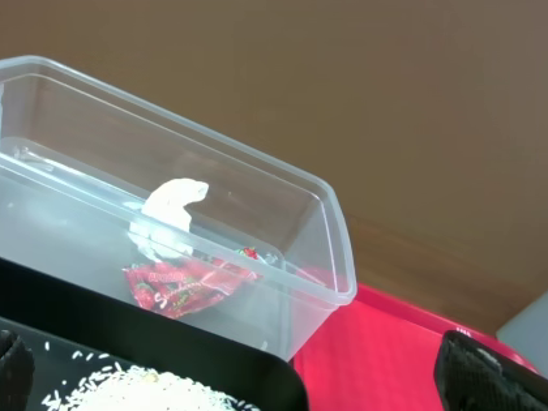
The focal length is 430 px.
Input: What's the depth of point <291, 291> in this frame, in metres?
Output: Around 0.267 metres.
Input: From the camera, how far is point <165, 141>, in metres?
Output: Approximately 0.404 metres.
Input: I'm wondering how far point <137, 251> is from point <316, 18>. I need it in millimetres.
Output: Approximately 400 millimetres.
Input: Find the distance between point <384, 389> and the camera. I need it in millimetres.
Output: That's 370 millimetres.
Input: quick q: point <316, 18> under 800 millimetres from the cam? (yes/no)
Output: yes
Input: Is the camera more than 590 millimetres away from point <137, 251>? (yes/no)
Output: no
